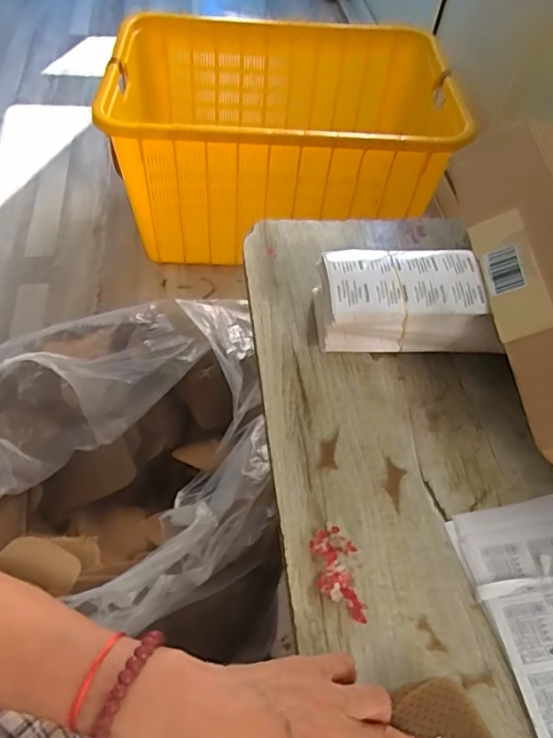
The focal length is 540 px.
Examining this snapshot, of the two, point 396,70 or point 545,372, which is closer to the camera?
point 545,372

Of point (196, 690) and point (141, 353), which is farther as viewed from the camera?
point (141, 353)

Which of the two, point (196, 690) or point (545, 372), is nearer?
point (196, 690)

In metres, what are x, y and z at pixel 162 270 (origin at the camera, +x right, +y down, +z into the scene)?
(-0.295, -0.254, 1.405)

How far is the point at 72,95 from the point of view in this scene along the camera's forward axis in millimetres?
2125

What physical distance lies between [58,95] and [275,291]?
2.021 metres

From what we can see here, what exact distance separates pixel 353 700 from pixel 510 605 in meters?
0.169

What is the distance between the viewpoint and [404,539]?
17.20 inches

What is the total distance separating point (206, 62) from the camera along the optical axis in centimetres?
145.5

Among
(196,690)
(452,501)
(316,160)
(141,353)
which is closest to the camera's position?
(196,690)

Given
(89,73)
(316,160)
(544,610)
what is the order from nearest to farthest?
1. (544,610)
2. (316,160)
3. (89,73)

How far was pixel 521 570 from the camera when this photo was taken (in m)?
0.424

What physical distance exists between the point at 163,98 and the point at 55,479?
3.520 ft

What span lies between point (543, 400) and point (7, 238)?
4.622 ft

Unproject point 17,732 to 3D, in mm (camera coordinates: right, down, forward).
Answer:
(-163, 228, 333)

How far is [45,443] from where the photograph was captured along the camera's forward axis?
749 mm

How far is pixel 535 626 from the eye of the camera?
403 mm

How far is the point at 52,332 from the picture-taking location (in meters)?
0.792

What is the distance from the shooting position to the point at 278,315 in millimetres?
568

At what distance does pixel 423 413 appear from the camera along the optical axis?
0.516 metres

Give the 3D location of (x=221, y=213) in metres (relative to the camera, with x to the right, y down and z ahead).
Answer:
(-0.129, -0.363, 1.280)

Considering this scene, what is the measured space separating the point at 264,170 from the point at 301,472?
0.865 meters

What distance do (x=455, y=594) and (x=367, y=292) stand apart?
0.255 meters
